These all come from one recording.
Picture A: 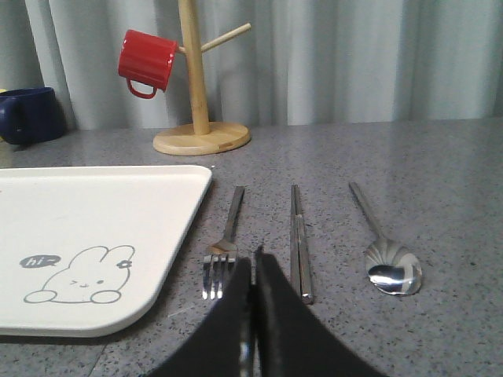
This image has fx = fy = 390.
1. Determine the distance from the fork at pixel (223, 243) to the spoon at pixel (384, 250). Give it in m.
0.123
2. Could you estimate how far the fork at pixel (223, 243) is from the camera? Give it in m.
0.293
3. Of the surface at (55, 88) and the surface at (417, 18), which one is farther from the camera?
surface at (55, 88)
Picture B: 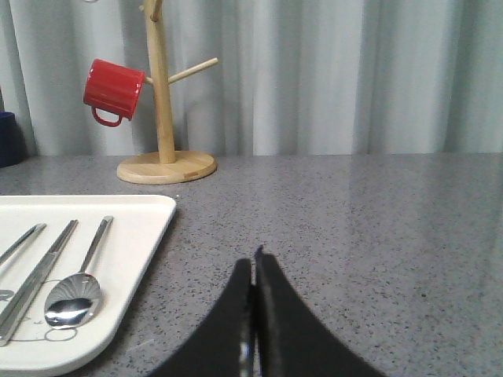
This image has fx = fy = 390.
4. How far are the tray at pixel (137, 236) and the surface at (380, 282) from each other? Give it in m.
0.232
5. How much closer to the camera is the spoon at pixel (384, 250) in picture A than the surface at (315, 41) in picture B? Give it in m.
0.335
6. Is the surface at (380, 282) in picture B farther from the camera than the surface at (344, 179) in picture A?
No.
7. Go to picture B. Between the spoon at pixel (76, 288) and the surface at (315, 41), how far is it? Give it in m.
0.516
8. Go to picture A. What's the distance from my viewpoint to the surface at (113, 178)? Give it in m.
0.466
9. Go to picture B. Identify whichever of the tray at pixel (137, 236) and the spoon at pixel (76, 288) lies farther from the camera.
tray
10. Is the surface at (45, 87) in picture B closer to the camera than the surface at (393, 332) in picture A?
No.
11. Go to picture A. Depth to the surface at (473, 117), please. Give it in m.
0.636
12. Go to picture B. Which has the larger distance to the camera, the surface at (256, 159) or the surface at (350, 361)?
surface at (256, 159)
